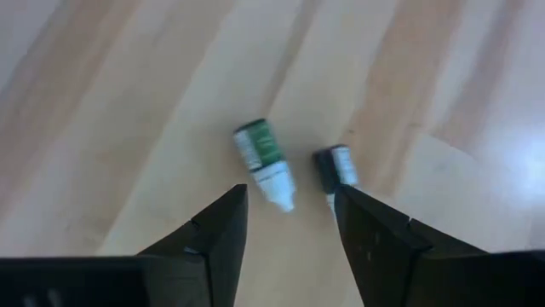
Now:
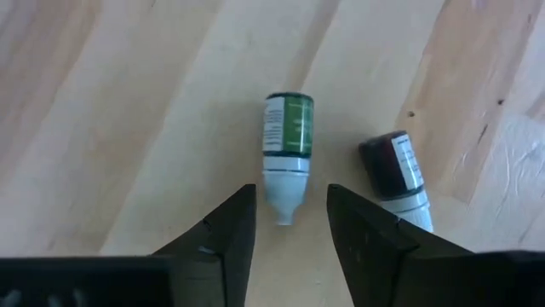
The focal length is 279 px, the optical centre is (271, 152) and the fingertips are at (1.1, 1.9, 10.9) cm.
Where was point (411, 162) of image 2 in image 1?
[348, 166]
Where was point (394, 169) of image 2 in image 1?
[336, 171]
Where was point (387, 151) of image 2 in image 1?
[331, 158]
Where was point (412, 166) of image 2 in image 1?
[348, 169]
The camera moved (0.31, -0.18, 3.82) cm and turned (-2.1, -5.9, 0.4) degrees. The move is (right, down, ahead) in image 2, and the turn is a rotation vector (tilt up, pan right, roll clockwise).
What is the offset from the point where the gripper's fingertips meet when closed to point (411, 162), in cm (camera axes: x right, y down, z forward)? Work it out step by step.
In image 1: (348, 166)
Lens distortion: small
Without the rotation = (348, 166) rotated by (2.1, 5.9, -0.4) degrees = (380, 155)
Shift in x = 380 − 411 = -31 px
Pixels from centre = 380 − 271 = 109 px
Depth = (focal length × move right − pixels from centre × move ahead) / shift = (279 × 0.31 − 109 × 3.82) / (-31) = (86.49 − 416.38) / (-31) = -329.89 / (-31) = 10.6 cm
Right of the camera = (x − centre x) × depth / focal length = (411 − 271) × 10.6 / 279 = 5.3 cm
Down from the camera = (y − centre y) × depth / focal length = (162 − 152) × 10.6 / 279 = 0.4 cm
Offset = (right, down, depth) − fingertips = (5.3, 0.4, 10.6) − (1.1, 1.9, 10.9) = (4.2, -1.5, -0.3) cm
Between the fingers? maybe
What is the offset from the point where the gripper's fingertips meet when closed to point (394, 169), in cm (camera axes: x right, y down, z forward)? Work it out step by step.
In image 1: (336, 171)
Lens distortion: small
Without the rotation = (336, 171) rotated by (2.1, 5.9, -0.4) degrees = (367, 161)
Shift in x = 367 − 394 = -27 px
Pixels from centre = 367 − 271 = 96 px
Depth = (focal length × move right − pixels from centre × move ahead) / shift = (279 × 0.31 − 96 × 3.82) / (-27) = (86.49 − 366.72) / (-27) = -280.23 / (-27) = 10.4 cm
Right of the camera = (x − centre x) × depth / focal length = (394 − 271) × 10.4 / 279 = 4.6 cm
Down from the camera = (y − centre y) × depth / focal length = (169 − 152) × 10.4 / 279 = 0.6 cm
Offset = (right, down, depth) − fingertips = (4.6, 0.6, 10.4) − (1.1, 1.9, 10.9) = (3.5, -1.3, -0.5) cm
Between the fingers? maybe
